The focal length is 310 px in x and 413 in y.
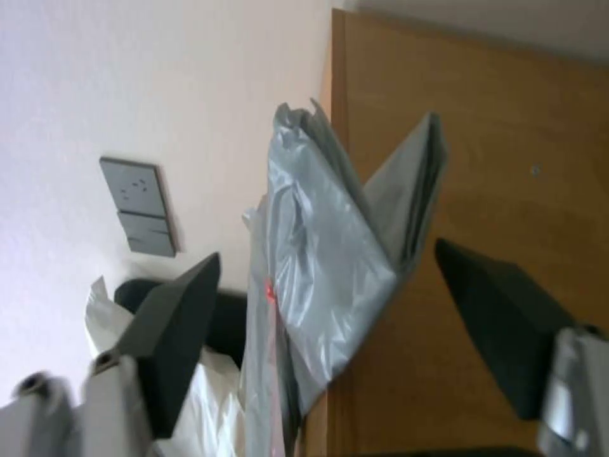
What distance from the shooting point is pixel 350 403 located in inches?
5.30

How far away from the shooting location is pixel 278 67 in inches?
14.22

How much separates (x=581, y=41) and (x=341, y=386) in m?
0.404

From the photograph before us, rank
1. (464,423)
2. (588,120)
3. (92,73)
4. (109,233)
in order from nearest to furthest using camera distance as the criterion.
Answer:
(464,423) < (588,120) < (92,73) < (109,233)

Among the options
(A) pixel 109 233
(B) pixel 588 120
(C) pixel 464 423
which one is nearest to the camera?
(C) pixel 464 423

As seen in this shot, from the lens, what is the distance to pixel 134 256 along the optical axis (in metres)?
0.602

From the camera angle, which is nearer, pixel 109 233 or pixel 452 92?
pixel 452 92

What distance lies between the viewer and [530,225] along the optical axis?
0.678 ft

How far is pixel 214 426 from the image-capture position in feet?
1.877

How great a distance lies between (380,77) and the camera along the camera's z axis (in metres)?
0.276

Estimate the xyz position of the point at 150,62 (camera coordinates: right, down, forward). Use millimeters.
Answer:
(-184, -150, 366)

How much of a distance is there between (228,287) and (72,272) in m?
0.332

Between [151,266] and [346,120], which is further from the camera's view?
[151,266]

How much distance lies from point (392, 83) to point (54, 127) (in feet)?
1.498

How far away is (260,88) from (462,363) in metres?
0.318

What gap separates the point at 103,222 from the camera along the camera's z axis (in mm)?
546

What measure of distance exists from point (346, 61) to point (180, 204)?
341 millimetres

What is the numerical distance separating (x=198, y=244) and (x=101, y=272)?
0.247m

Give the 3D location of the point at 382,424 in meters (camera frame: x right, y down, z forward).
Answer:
(0.034, 0.063, 0.132)

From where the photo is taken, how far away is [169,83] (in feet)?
1.251

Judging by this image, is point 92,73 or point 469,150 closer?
point 469,150

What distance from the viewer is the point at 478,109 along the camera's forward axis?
27.0cm

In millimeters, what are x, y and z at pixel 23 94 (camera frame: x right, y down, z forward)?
(-369, -132, 401)
